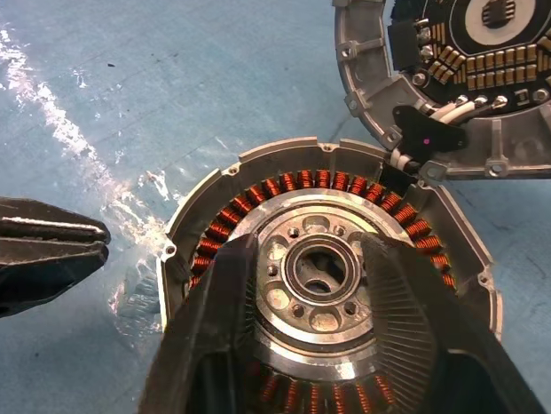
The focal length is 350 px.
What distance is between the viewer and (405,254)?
3.20 inches

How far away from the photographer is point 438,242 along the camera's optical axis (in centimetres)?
11.2

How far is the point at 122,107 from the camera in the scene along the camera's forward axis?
0.19 metres

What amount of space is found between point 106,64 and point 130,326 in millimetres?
165

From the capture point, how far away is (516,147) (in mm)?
100

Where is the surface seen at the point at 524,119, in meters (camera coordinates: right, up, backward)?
(0.069, 0.024, -0.097)

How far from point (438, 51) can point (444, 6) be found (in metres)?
0.01

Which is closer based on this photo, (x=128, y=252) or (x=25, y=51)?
(x=128, y=252)

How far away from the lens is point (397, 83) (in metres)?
0.12

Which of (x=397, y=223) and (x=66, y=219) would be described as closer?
(x=66, y=219)

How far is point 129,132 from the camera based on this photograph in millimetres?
182

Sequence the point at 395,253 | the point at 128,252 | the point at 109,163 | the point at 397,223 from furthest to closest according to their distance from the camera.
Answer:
the point at 109,163, the point at 128,252, the point at 397,223, the point at 395,253

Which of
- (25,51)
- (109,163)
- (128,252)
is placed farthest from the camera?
(25,51)

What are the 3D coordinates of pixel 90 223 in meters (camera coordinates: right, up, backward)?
(-0.047, -0.004, -0.089)

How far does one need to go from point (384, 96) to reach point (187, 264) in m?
0.09

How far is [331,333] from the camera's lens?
9.1 centimetres

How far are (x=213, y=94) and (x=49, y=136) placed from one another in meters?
0.09

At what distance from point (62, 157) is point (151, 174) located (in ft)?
0.16

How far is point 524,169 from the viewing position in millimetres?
100

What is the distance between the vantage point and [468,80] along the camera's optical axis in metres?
0.10

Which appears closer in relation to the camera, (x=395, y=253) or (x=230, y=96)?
(x=395, y=253)

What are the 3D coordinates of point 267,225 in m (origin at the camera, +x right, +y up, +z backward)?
(-0.002, -0.006, -0.107)

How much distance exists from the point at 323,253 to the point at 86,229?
64 millimetres
